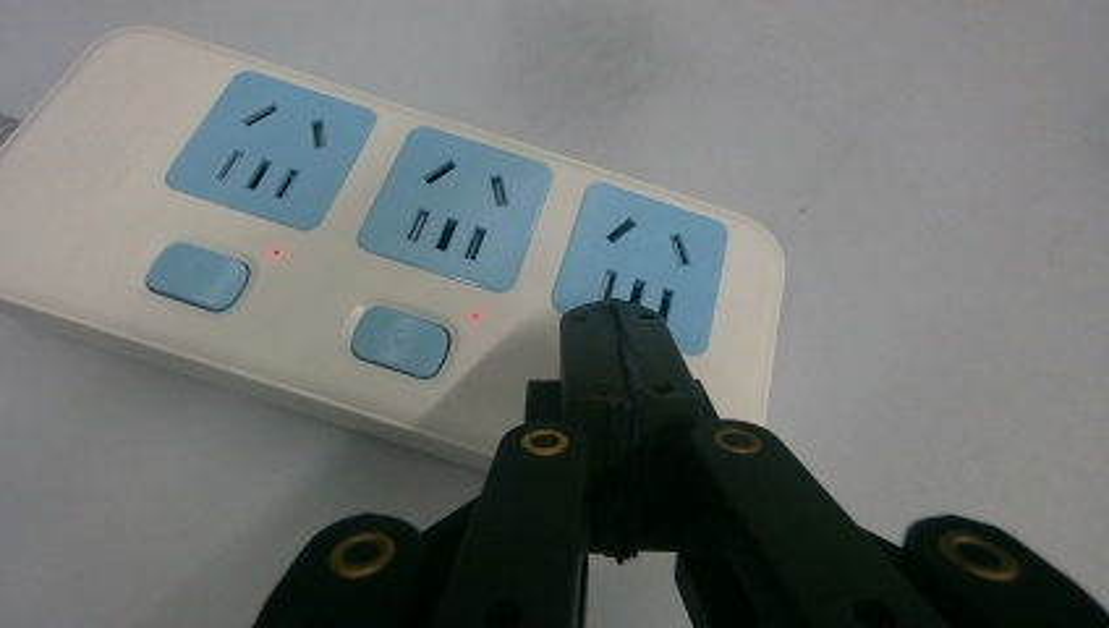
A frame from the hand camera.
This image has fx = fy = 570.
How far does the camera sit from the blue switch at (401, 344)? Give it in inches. Roughly 4.3 in from the viewpoint.
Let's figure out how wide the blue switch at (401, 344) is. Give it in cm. Probably around 1.1 cm.
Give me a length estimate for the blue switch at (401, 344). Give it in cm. close to 1.8 cm
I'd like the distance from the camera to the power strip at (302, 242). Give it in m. Looks like 0.115 m.
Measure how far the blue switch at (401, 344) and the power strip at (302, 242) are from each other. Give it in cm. Approximately 3.0 cm.
